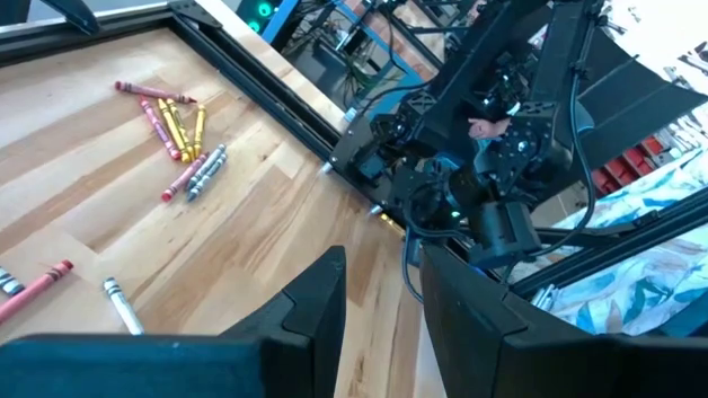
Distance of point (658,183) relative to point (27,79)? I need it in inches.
134.4 inches

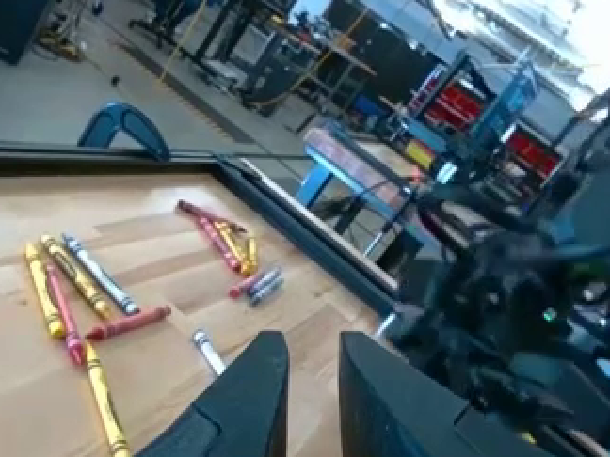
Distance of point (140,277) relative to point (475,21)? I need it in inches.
179.9 inches

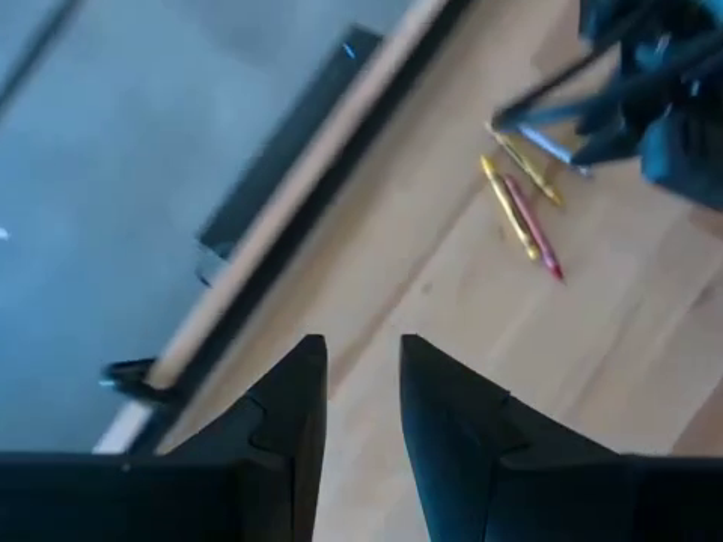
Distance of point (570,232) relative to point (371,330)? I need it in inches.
6.9 inches

